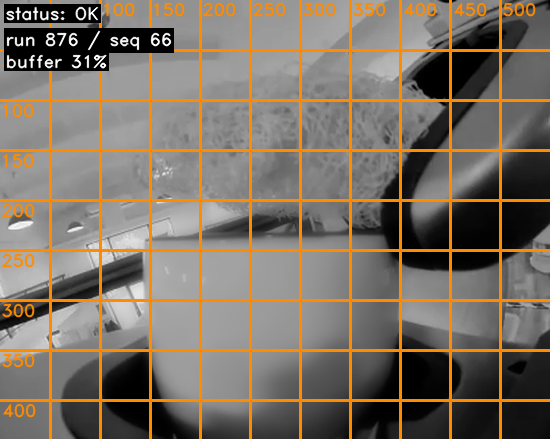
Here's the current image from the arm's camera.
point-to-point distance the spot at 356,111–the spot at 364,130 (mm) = 8
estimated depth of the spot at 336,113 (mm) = 63
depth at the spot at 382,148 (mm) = 61
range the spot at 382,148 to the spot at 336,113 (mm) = 19
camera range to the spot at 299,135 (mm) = 64
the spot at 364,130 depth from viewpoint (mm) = 63
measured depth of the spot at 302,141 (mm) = 65
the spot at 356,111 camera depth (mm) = 64
